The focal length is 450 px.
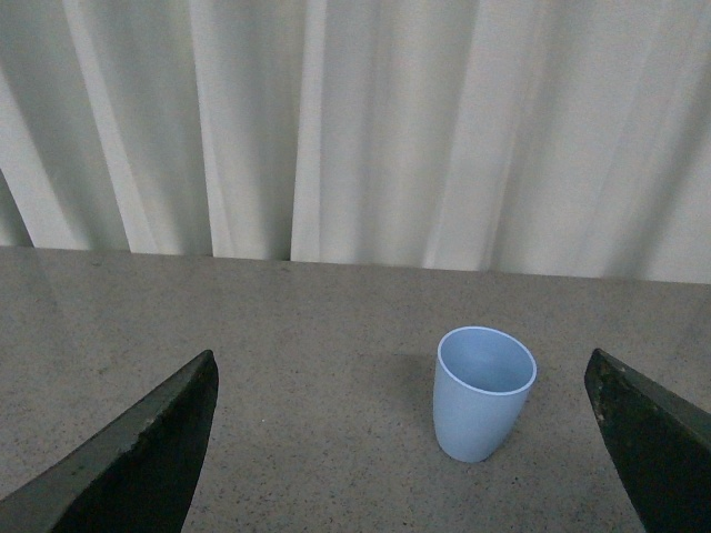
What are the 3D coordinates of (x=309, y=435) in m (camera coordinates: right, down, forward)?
(-0.042, 0.150, 0.407)

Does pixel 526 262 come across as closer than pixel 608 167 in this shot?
No

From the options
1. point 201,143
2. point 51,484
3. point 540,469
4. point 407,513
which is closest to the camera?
point 51,484

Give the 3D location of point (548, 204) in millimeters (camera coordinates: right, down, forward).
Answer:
(264, -93, 603)

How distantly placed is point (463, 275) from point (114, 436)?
62.6 cm

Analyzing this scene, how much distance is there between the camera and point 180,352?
19.56 inches

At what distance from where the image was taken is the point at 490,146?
560 millimetres

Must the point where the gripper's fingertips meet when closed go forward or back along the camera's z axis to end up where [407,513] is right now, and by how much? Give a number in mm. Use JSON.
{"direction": "forward", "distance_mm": 247}

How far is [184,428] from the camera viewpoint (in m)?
0.083

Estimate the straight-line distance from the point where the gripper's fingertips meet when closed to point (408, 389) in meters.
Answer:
0.376

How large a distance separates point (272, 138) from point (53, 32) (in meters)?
0.284

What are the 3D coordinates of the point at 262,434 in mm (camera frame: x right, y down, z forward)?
(-85, 149, 407)

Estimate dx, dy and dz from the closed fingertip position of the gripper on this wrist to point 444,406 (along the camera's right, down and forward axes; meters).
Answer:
(0.065, 0.088, 0.259)

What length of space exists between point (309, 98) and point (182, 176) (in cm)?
23.9

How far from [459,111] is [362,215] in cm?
18.9

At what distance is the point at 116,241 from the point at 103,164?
5.39 inches

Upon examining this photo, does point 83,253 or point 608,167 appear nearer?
point 608,167

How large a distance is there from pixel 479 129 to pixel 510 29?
11.2 cm

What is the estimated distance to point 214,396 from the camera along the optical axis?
10.0 centimetres

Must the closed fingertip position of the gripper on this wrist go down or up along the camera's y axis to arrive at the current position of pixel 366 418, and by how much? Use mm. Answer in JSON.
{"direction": "down", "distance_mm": 118}

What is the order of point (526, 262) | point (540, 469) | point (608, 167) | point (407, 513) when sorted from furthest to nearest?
1. point (526, 262)
2. point (608, 167)
3. point (540, 469)
4. point (407, 513)

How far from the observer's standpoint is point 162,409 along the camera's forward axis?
78 millimetres

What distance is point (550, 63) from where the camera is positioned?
516mm

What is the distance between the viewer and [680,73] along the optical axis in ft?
1.672

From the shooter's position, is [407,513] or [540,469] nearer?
[407,513]

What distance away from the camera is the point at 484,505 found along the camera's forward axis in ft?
1.163

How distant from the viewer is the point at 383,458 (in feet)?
1.281
